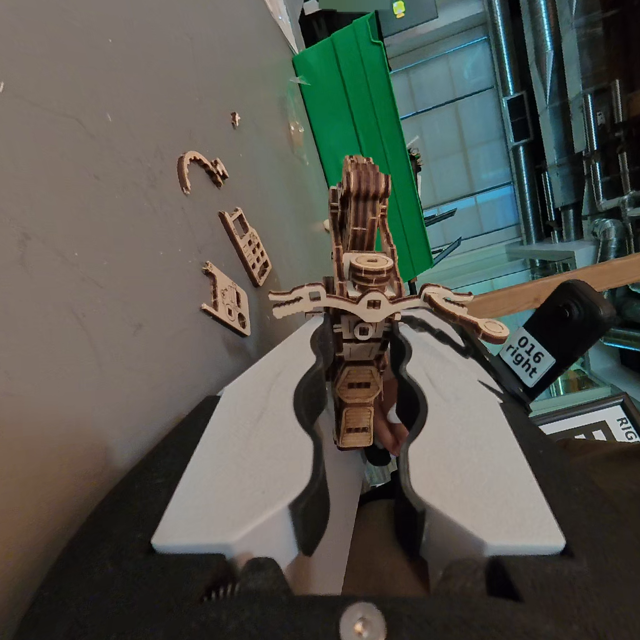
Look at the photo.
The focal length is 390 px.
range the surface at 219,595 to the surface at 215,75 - 24.7 cm
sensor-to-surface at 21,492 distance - 7.6 cm
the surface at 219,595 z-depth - 5.9 cm
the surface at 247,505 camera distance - 6.8 cm
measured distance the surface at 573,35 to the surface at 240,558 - 534.6 cm
